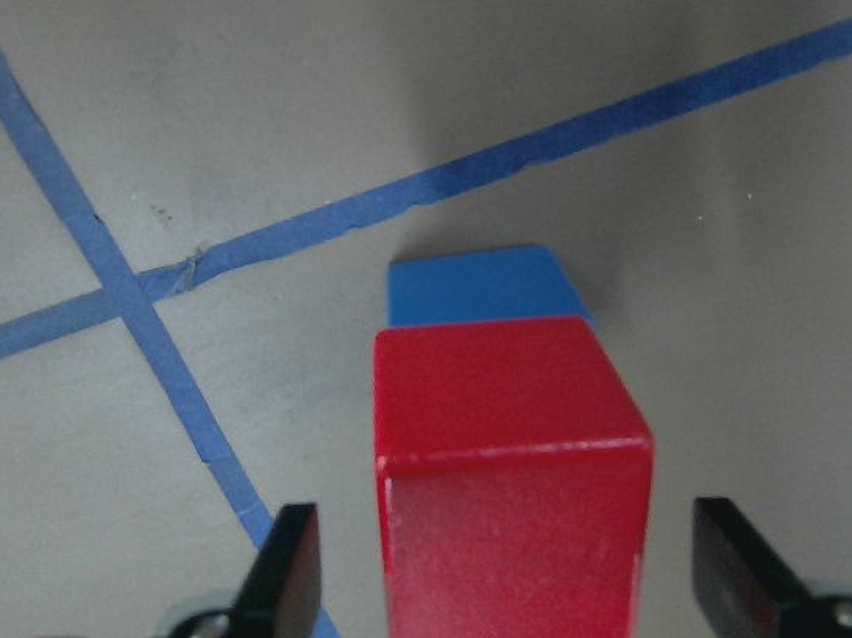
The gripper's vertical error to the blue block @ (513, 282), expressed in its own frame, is 2.0 inches up.
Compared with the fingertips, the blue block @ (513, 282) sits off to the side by 0.2 inches right.
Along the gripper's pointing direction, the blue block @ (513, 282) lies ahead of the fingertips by 1.4 inches.
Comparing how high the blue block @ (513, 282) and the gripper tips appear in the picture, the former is higher.
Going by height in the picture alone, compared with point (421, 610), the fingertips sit higher.
